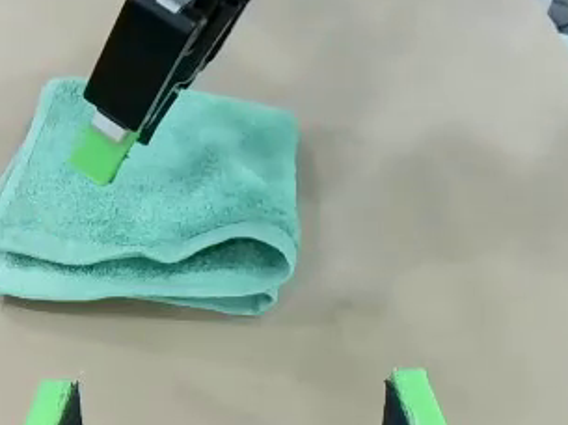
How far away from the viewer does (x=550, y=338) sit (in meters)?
0.39

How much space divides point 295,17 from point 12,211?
13.12 inches

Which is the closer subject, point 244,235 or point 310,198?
point 244,235

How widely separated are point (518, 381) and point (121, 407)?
0.719 ft

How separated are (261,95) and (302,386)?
245 millimetres

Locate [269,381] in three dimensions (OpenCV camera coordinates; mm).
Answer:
(-7, 86, 338)

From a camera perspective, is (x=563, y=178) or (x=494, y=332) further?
(x=563, y=178)

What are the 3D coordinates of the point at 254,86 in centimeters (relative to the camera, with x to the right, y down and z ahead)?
(-2.2, -9.7, 51.2)

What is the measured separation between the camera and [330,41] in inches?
22.86

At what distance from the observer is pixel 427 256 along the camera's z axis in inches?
16.50

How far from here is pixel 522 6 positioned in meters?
0.72

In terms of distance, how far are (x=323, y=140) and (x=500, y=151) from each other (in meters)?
0.14

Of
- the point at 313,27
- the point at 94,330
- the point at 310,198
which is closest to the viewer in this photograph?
the point at 94,330

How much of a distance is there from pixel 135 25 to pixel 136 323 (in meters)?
0.17

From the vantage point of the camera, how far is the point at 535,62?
2.067 ft

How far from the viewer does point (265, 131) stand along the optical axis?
0.46m

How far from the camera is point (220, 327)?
1.166 feet

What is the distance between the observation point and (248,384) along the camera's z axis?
33.5cm

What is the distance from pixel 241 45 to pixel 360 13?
0.469ft

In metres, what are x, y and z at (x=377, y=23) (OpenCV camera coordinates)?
(0.090, -0.179, 0.622)

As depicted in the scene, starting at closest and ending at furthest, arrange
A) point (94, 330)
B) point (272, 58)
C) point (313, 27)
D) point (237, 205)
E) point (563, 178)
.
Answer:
1. point (94, 330)
2. point (237, 205)
3. point (563, 178)
4. point (272, 58)
5. point (313, 27)

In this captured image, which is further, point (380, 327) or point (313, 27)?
point (313, 27)

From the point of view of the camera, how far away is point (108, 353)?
1.089 ft
